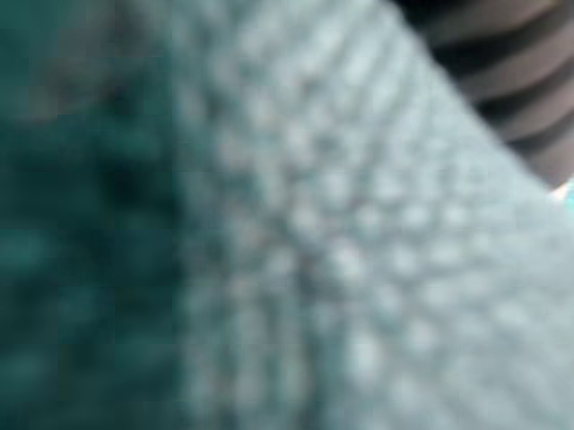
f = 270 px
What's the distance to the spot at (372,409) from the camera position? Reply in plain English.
The camera is 2.3 cm from the spot at (372,409).
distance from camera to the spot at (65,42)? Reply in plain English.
Roughly 3.1 cm from the viewpoint.
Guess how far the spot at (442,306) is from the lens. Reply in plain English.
It's about 2.8 cm away.
